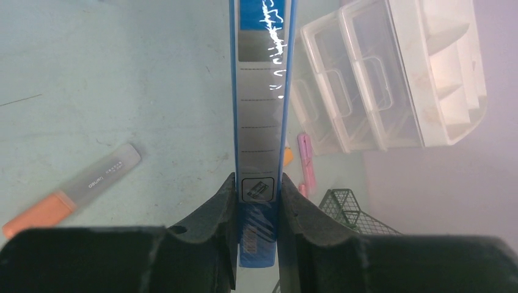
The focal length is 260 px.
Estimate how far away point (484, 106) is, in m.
0.419
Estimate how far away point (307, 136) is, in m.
0.498
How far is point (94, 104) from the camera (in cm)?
26.2
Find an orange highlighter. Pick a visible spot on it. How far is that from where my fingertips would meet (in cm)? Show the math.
Where the fingertips would meet: pixel (258, 176), depth ~ 14.9 cm
Orange highlighter: pixel (81, 189), depth ~ 23.5 cm
Ahead = object depth - fingertip depth = 23.5 - 14.9 = 8.6 cm
Right of the fingertips ~ -16.0 cm
Down from the fingertips ~ 2.2 cm
Total distance = sqrt(ahead**2 + right**2 + down**2) = sqrt(8.6**2 + (-16.0)**2 + 2.2**2) = 18.3 cm
